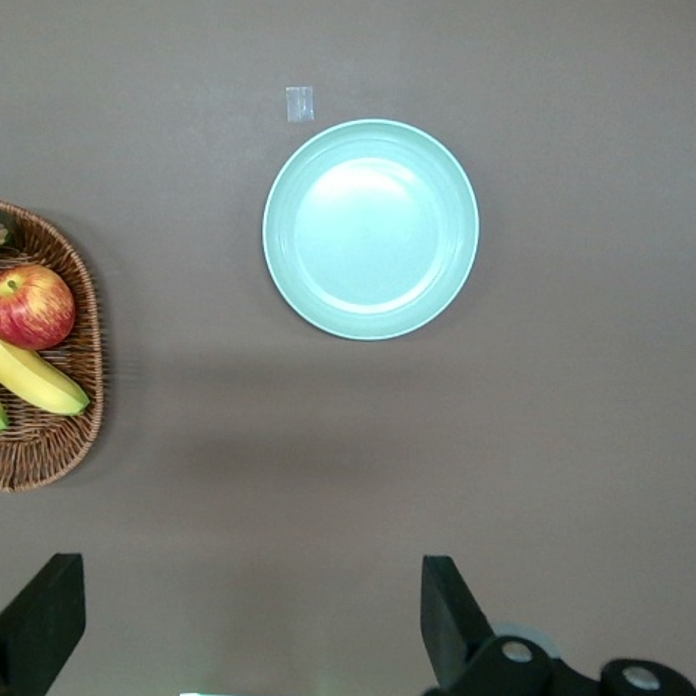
<question>Of the red apple and the pale mint plate near x=369, y=218, which is physically wider?</question>
<answer>the pale mint plate</answer>
<question>Should the wicker basket near x=42, y=447 go down or up in the frame in order to reach the pale mint plate near x=369, y=218?</question>
<answer>up</answer>
<question>To be placed on the wicker basket near x=42, y=447, does the red apple have to go down or up in the frame?</question>
<answer>down</answer>
<question>To reach the red apple, which way would the pale mint plate near x=369, y=218 need to slide across the image, right or left?</question>
<answer>left</answer>
<question>For the wicker basket near x=42, y=447 to end up horizontally centred in the image, which way sideways does it need to move?</question>
<answer>right</answer>
